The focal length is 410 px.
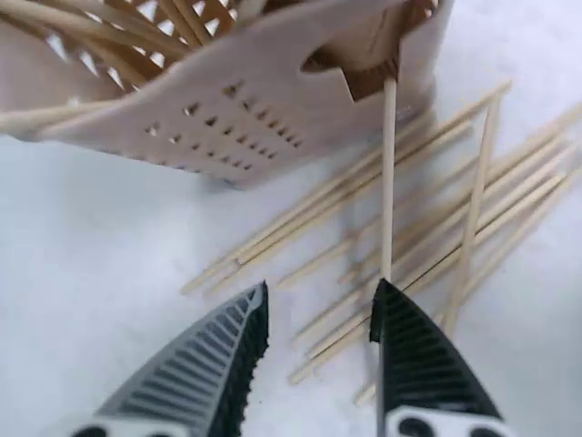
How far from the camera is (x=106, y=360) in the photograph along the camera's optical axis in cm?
27.4

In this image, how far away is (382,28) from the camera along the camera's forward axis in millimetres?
145

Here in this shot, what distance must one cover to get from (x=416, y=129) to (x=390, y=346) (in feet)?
0.506

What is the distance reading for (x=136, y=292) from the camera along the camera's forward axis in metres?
0.266

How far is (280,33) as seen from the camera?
4.47 inches

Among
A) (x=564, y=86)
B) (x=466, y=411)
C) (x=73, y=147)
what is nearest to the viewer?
(x=466, y=411)

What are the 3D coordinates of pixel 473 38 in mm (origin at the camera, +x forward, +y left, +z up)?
(221, -102, 93)

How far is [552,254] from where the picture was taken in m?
0.218

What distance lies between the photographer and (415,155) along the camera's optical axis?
22.6 centimetres

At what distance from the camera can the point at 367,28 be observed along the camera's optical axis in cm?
14.1

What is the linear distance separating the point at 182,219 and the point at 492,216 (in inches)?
7.00

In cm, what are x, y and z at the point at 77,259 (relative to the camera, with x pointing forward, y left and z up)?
(27.4, 13.4, -3.0)

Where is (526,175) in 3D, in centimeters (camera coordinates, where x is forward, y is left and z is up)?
(21.8, -12.8, 2.0)

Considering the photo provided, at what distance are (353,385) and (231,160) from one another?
14.9 cm

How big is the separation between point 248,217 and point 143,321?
98 millimetres

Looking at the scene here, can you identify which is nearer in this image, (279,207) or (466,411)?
(466,411)

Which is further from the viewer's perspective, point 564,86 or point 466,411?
point 564,86

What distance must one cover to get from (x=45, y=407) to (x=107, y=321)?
8.1 centimetres

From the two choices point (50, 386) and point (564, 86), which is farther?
point (50, 386)

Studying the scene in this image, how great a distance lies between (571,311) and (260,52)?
21.1 centimetres

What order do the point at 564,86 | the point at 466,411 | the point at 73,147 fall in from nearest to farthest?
the point at 466,411, the point at 564,86, the point at 73,147

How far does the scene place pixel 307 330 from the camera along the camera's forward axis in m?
0.245

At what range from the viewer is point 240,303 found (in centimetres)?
12.3
